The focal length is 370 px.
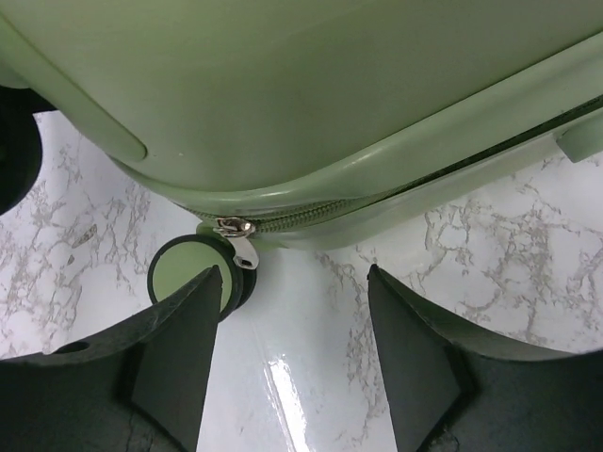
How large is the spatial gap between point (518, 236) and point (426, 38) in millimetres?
181

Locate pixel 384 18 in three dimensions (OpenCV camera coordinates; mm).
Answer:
(18, -44, 77)

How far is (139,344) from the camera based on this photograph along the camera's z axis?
7.7cm

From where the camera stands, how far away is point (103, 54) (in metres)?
0.08

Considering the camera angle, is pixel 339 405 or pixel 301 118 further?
pixel 339 405

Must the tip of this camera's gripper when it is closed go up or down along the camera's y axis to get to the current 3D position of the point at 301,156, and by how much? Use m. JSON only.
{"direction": "up", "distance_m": 0.041}

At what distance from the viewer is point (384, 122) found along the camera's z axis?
0.341 feet

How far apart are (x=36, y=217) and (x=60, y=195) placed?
0.094ft

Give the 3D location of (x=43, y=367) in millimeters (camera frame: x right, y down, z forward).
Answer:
(-33, 18, 47)

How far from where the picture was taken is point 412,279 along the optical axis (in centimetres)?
23.0

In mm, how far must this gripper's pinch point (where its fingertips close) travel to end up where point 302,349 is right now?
103

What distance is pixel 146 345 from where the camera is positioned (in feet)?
0.26

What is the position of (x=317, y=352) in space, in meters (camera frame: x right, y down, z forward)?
(0.012, 0.079, 0.231)

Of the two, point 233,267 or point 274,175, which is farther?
point 233,267

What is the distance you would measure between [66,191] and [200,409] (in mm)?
273

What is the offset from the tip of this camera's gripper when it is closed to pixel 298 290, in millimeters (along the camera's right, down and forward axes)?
(1, 22, 96)

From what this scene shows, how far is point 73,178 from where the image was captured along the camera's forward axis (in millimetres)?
315

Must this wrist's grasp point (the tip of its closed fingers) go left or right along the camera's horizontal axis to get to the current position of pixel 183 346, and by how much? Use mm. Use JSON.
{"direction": "left", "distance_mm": 30}

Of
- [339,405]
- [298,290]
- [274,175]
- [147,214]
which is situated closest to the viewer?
[274,175]

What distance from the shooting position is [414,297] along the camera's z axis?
4.33 inches

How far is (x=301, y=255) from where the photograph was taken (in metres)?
0.25

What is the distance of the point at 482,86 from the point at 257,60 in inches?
2.56

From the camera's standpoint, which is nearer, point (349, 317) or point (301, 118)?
point (301, 118)

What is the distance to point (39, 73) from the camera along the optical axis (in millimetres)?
83

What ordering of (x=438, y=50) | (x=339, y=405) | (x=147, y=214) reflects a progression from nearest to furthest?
(x=438, y=50), (x=339, y=405), (x=147, y=214)

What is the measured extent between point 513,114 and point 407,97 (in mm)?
41

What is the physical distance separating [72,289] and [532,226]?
13.00 inches
